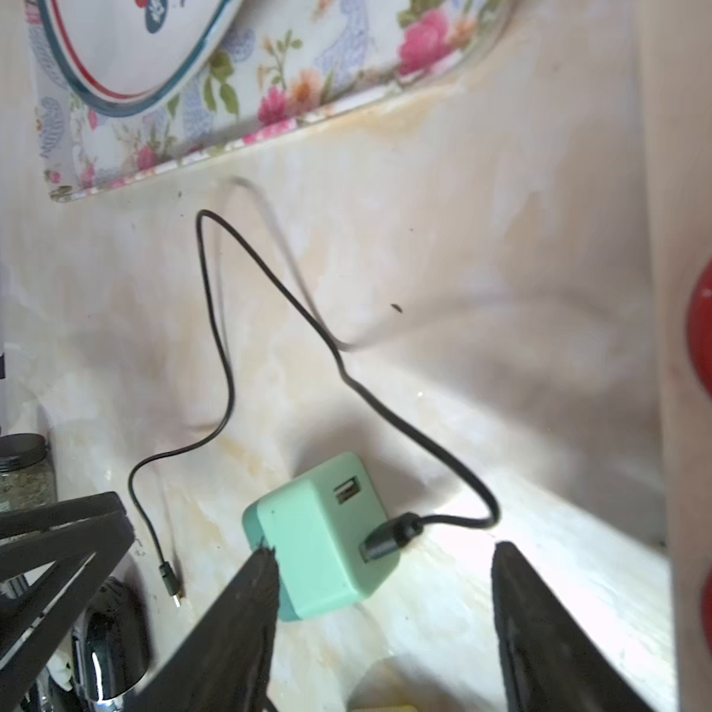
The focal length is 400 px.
The forward distance from the fingertips along the gripper's pointing direction to the plate seen at x=127, y=48 is 16 cm.
For the fingers to line up with the plate seen at x=127, y=48, the hand should shift 12 cm to the left.
Distance from the claw tips to the floral tray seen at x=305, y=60 is estimated at 15 cm.
Looking down the gripper's axis, the fingertips are behind the green charger adapter by 3 cm.
For alignment with the green charger adapter, the direction of travel is left.
